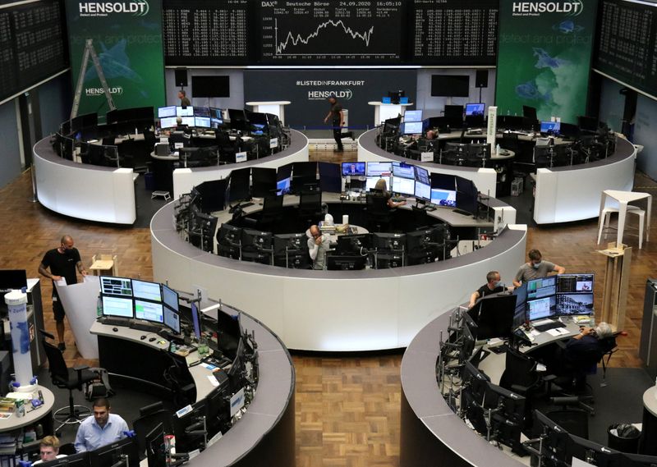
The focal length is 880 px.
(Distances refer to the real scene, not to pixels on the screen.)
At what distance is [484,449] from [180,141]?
1160 centimetres

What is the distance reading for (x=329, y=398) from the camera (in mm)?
9852

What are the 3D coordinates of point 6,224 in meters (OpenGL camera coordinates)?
(-5.81, 0.16, -15.92)

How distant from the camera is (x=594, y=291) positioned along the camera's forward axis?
12.9 m

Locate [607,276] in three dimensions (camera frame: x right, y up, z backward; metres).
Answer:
(3.49, -0.55, -11.07)

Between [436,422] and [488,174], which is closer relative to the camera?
[436,422]

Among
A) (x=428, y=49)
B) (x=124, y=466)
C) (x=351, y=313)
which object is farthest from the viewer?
(x=428, y=49)

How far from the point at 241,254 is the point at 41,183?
23.8 feet

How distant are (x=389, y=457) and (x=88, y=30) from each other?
16.1 metres

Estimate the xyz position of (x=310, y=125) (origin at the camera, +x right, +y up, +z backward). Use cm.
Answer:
(-45, 275, -2255)

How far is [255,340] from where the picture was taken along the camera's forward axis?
342 inches

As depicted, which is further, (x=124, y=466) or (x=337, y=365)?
(x=337, y=365)

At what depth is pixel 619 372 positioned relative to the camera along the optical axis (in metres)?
10.5

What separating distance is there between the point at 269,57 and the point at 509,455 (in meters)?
16.4

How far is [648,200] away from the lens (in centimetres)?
1532

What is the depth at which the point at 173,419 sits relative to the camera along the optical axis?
694 cm

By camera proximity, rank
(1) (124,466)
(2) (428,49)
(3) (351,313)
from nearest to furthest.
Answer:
(1) (124,466) → (3) (351,313) → (2) (428,49)

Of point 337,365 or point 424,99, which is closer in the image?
point 337,365

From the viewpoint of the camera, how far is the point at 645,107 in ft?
63.5

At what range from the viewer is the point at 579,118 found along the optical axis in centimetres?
1892

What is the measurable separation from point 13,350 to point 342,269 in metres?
3.92

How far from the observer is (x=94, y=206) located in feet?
51.9

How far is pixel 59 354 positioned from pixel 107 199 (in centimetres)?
687
